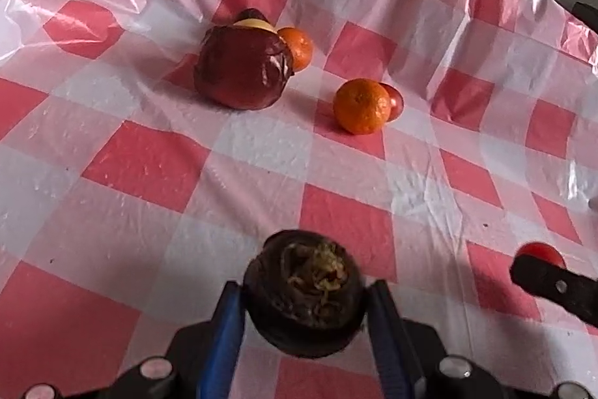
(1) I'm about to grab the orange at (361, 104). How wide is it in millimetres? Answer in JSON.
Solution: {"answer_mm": 41}
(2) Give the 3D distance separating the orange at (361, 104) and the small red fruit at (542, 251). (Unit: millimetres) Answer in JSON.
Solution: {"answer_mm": 152}
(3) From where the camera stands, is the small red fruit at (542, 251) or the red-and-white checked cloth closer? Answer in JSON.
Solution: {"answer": "red-and-white checked cloth"}
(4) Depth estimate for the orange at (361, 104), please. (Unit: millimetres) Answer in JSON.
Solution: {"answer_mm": 267}
